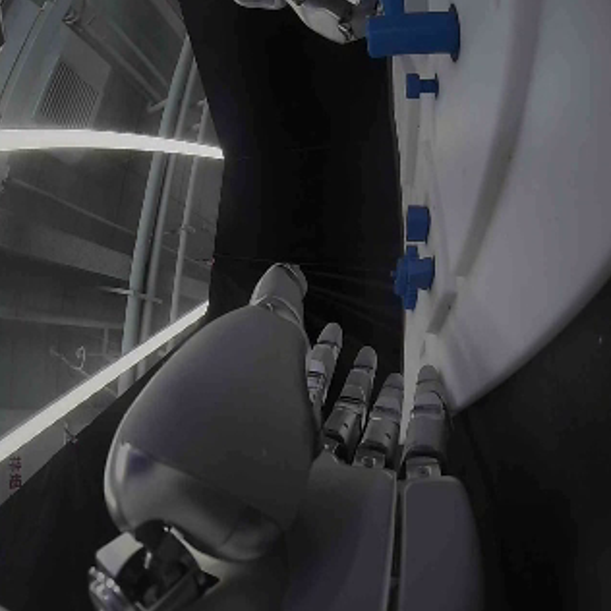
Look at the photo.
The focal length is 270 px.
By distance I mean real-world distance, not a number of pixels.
The vector from the spot at (428, 279) to the spot at (379, 29) has a length of one hundred fourteen millimetres.
From the lens, the spot at (379, 29) is about eighty-two millimetres away.
The spot at (428, 279) lies at roughly one hundred fifty-seven millimetres from the camera.
The distance between the lens and the spot at (484, 194) is seventy-nine millimetres.
The spot at (476, 275) sits one hundred one millimetres from the camera.
Measured from the camera, the spot at (466, 142) is eighty-five millimetres away.
Taking depth into account, the spot at (484, 194) and the spot at (437, 45) are fifty-two millimetres apart.
